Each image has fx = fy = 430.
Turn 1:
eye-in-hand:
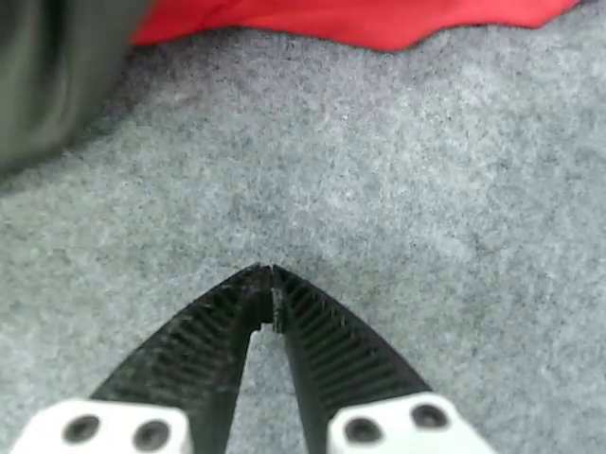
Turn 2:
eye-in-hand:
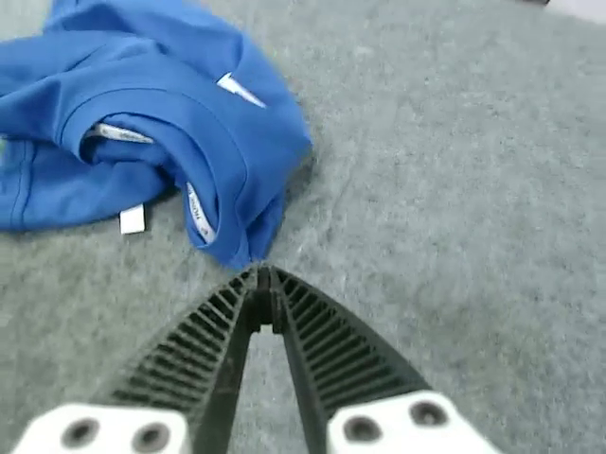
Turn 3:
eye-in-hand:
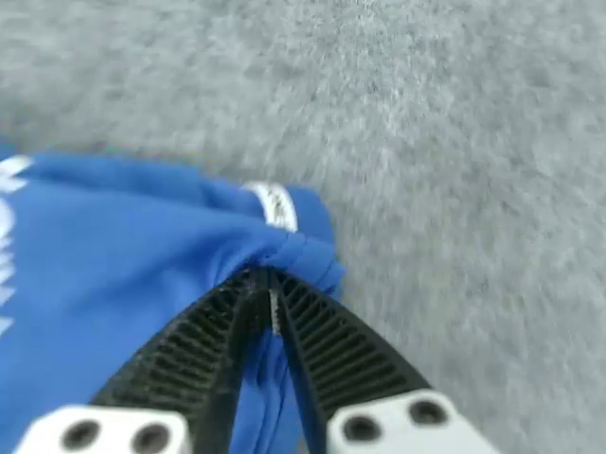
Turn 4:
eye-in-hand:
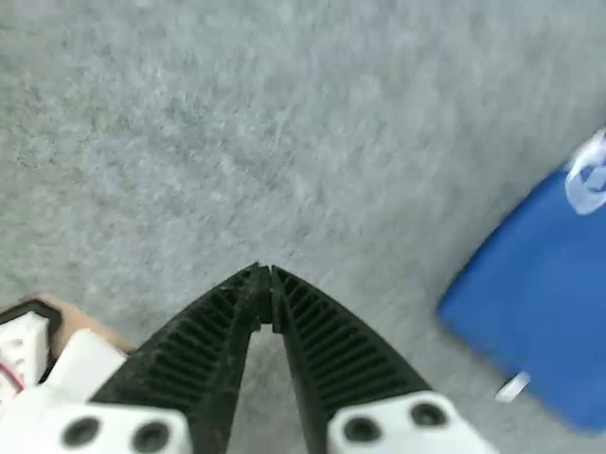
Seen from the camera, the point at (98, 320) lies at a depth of 219 mm.
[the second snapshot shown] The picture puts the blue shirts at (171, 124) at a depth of 243 mm.
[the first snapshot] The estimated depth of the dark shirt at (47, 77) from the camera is 148 mm.
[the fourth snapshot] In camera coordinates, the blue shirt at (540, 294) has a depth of 250 mm.
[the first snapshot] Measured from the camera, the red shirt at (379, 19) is 152 mm away.
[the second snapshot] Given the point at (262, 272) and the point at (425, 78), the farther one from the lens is the point at (425, 78).
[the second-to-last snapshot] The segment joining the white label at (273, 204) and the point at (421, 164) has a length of 71 mm.
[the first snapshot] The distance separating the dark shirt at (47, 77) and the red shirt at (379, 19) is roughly 116 mm.
